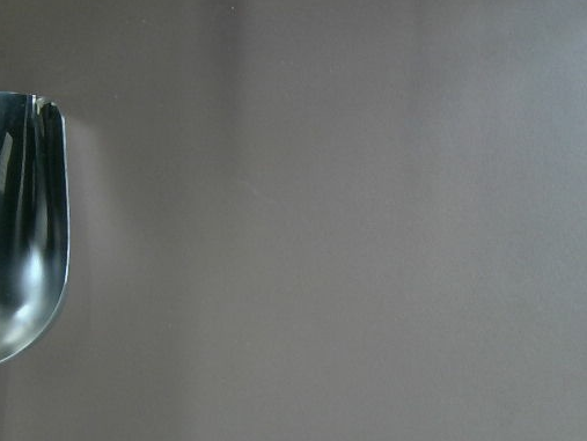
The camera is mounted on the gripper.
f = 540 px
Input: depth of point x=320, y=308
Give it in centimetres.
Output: 31.2
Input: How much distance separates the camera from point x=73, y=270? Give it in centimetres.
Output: 30.6
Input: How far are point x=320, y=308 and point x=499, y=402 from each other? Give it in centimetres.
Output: 12.1
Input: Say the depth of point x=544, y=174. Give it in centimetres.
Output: 31.3
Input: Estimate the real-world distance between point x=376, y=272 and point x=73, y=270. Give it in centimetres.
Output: 17.4
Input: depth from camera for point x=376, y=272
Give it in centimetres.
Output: 31.2
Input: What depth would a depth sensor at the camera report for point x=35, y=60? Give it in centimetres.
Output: 29.9
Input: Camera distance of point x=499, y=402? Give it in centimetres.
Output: 31.8
